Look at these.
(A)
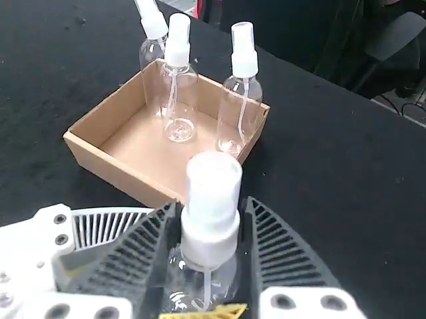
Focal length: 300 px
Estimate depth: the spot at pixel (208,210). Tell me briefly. I'd estimate 11.0 centimetres.
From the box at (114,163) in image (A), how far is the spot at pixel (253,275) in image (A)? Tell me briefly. About 21.2 centimetres.
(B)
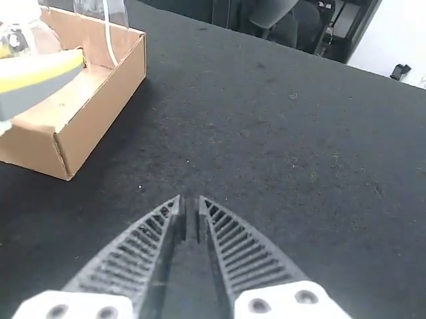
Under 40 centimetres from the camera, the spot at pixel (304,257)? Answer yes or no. yes
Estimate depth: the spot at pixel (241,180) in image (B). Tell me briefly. That's 24.4 centimetres.
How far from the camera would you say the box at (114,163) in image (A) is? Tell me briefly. 27.0 centimetres.
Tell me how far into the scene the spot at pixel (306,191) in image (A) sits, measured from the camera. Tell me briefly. Roughly 32.1 centimetres from the viewpoint.
